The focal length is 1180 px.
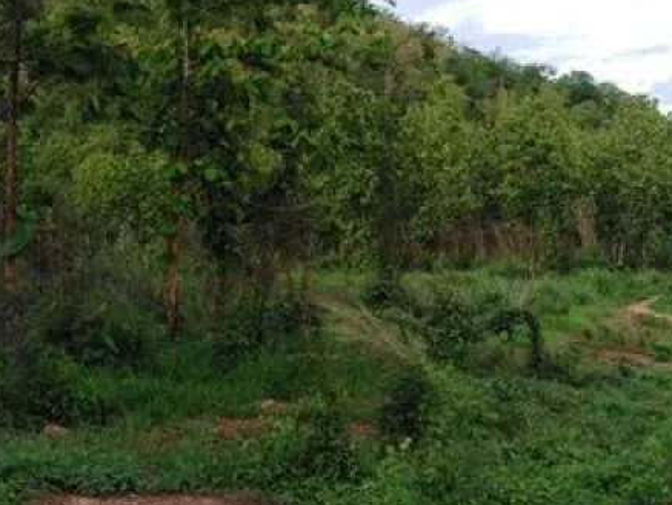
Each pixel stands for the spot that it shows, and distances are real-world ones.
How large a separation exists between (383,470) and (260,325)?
13.4 feet

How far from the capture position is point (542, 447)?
8818mm

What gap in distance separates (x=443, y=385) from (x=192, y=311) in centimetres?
362

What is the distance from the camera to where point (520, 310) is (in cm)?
1273

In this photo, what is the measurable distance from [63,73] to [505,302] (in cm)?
807

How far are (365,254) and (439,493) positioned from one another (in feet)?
28.4

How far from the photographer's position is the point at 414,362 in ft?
33.4

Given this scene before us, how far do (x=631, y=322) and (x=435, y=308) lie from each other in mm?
6694

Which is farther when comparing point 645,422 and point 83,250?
point 83,250

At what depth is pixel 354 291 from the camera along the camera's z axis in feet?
42.7

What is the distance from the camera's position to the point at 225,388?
32.8 ft

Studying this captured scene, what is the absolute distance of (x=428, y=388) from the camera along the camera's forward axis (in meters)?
9.11

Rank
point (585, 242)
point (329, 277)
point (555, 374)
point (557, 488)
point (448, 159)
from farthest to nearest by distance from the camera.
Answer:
point (585, 242), point (448, 159), point (329, 277), point (555, 374), point (557, 488)

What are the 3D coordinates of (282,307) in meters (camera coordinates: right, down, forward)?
(-0.55, 0.55, 11.97)

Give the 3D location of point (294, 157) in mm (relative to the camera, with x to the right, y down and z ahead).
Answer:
(-418, -956, 11879)

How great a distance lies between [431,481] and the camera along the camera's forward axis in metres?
7.54

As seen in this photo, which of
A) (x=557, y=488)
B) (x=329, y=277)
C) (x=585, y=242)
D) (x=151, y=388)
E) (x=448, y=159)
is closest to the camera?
(x=557, y=488)

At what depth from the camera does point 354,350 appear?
11155mm

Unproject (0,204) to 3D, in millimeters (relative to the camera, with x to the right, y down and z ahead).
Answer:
(-3026, -439, 10686)

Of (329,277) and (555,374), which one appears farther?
(329,277)

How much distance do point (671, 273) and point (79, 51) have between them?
23.6 meters

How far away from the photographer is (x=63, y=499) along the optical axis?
713cm

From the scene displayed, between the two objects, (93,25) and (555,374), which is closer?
(93,25)
